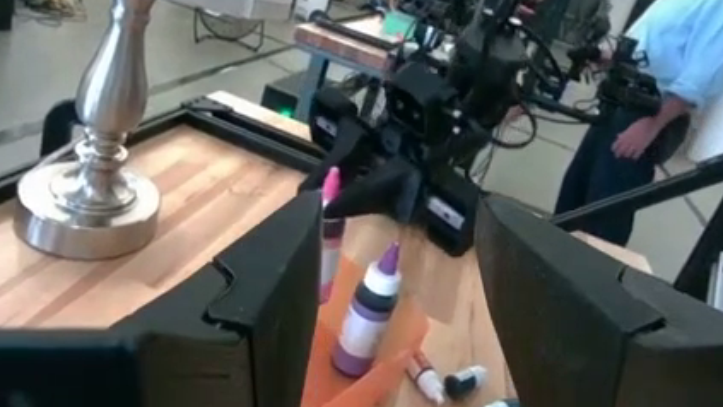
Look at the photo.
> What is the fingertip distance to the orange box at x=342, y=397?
approx. 13.8 in
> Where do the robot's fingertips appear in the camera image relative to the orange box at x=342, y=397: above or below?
above
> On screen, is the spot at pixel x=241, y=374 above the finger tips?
no
